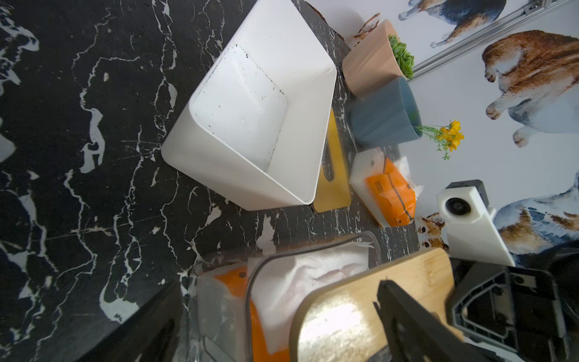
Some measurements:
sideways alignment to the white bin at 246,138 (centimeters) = 4.9 to the left
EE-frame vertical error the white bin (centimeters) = 0.9 up
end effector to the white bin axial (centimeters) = 19.8
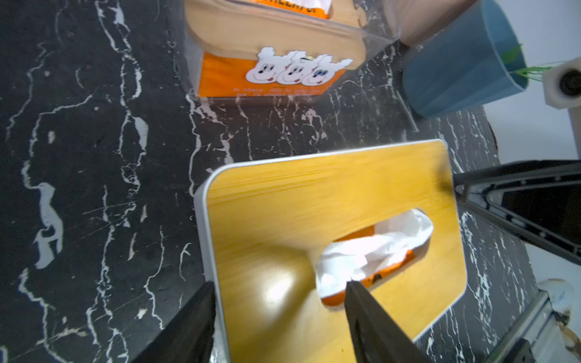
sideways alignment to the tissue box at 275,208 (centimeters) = 0.4 to the left
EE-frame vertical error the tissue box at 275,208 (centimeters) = 2.8 up
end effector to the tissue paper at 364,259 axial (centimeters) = 2.6
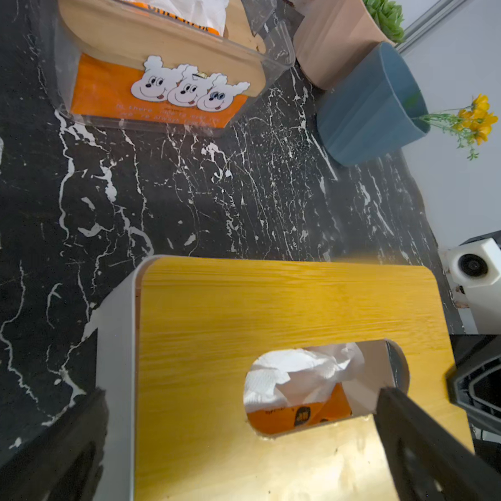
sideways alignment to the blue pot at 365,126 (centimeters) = 16.4 to the right
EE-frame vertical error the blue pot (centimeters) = 5.1 up
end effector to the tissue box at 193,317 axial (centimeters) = 3.7
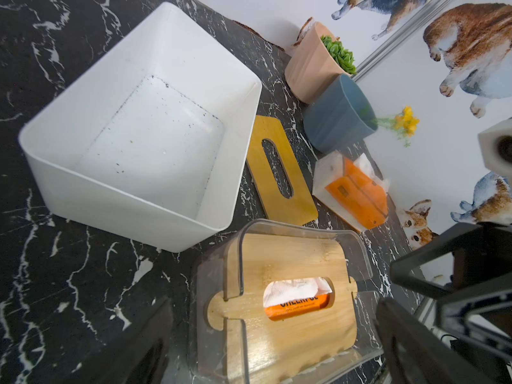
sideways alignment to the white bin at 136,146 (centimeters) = 15.7 to the left
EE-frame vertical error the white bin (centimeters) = 1.9 up
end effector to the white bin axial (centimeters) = 17.0
